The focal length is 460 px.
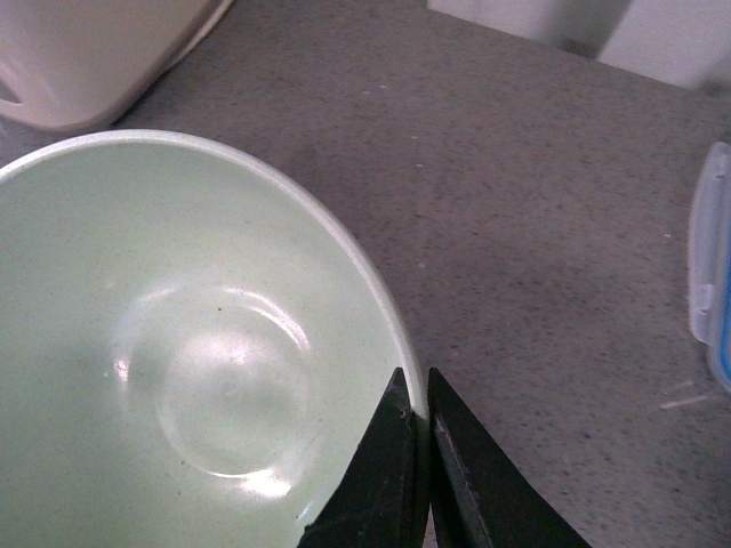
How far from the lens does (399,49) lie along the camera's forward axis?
37.7cm

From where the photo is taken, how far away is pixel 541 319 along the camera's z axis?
0.279 meters

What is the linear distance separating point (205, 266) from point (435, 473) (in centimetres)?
9.5

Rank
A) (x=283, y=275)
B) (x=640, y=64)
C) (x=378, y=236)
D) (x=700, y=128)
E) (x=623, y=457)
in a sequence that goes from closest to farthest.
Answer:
1. (x=283, y=275)
2. (x=623, y=457)
3. (x=378, y=236)
4. (x=700, y=128)
5. (x=640, y=64)

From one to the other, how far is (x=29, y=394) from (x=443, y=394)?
12.9cm

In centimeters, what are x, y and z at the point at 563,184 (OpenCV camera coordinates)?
(13.9, -6.7, 31.8)

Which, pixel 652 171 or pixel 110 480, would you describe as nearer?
pixel 110 480

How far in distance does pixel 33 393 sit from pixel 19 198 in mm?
64

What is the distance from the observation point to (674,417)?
25.3cm

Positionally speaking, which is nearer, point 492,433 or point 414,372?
point 414,372

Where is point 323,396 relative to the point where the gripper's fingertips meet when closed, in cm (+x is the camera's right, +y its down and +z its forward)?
(-2.1, 1.3, 3.6)

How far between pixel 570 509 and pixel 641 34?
33.5 cm

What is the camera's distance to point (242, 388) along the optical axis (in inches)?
5.65

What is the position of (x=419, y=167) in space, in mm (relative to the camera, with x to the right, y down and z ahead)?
(39, -81, 328)

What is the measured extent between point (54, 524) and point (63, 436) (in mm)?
25

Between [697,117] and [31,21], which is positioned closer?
[31,21]

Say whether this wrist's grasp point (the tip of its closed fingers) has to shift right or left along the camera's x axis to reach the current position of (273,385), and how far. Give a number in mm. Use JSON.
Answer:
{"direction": "left", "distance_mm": 37}

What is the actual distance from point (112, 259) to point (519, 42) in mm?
369

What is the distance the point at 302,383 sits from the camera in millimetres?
141

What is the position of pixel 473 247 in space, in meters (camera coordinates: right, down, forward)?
(0.071, -0.022, 0.300)

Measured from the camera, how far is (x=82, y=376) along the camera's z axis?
0.145m

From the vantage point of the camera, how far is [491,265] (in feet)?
0.967

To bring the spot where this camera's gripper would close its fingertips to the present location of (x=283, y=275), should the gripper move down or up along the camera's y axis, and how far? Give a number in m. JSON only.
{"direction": "up", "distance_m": 0.024}

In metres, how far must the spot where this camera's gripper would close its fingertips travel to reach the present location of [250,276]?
0.063

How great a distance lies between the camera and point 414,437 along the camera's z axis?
0.269 ft

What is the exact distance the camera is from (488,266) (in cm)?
29.5

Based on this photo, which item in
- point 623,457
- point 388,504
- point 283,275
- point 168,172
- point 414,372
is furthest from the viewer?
point 623,457
